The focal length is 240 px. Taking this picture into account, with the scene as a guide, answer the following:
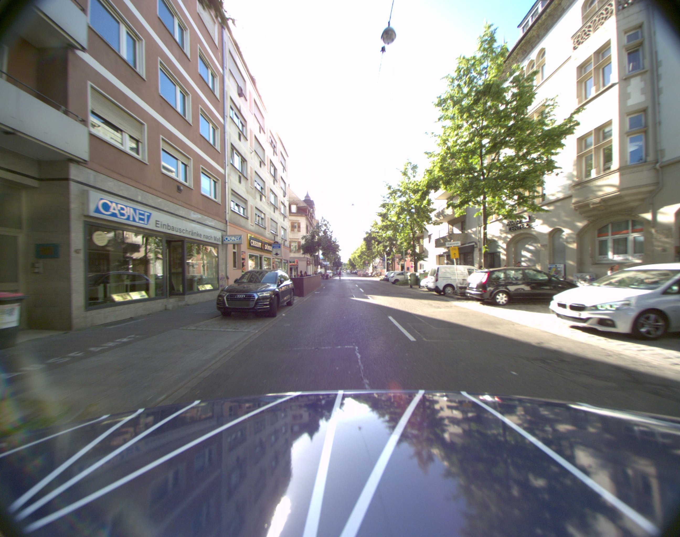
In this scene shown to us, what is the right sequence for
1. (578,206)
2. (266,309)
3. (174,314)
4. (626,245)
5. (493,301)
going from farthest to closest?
(578,206) > (626,245) > (493,301) > (174,314) > (266,309)

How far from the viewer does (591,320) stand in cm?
531

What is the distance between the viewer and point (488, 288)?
9.88 metres

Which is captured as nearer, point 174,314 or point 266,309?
point 266,309

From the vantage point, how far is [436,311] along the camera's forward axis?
955 centimetres

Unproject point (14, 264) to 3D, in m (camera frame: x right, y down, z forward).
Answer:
(-7.73, -0.16, 5.65)

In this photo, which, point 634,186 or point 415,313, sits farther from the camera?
point 634,186

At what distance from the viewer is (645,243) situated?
9.99 metres

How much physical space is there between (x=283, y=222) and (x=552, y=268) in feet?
78.8

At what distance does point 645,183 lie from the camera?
9622 mm

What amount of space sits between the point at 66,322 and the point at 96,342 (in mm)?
1135

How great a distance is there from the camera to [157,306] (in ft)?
28.1

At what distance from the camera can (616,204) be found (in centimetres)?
1047

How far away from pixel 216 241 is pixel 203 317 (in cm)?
513

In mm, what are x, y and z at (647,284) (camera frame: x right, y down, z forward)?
(7708, 330, 6021)

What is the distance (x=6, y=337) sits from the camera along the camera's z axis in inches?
177

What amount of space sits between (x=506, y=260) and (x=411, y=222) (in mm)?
8620

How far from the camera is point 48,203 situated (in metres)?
5.76

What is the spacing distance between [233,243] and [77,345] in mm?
8432

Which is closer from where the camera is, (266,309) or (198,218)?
(266,309)

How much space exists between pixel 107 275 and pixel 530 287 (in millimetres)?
17348

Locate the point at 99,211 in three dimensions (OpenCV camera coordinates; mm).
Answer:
(-6511, -1592, 6434)

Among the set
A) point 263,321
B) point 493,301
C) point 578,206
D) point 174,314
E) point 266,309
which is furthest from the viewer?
point 578,206
